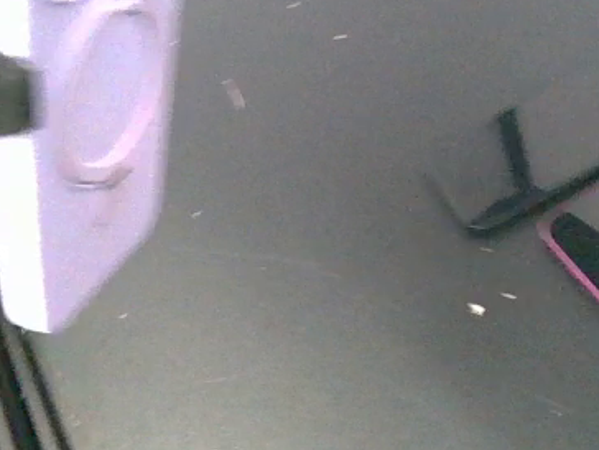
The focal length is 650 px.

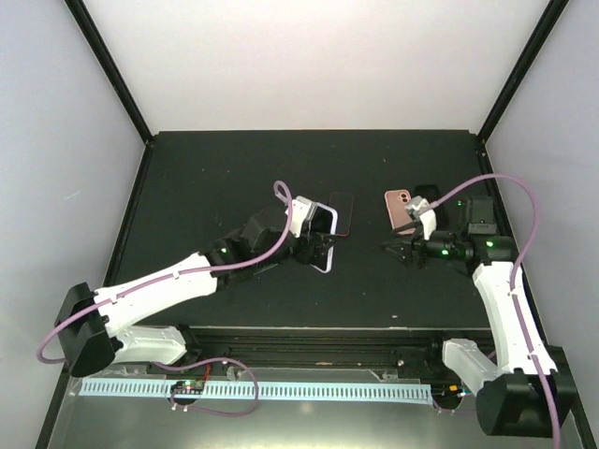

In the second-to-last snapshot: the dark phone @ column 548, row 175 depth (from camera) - 35.8 cm.
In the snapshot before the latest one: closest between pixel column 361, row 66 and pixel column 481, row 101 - Pixel column 481, row 101.
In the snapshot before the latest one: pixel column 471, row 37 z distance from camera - 45.3 cm.
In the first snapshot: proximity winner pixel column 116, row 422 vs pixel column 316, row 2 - Pixel column 116, row 422.
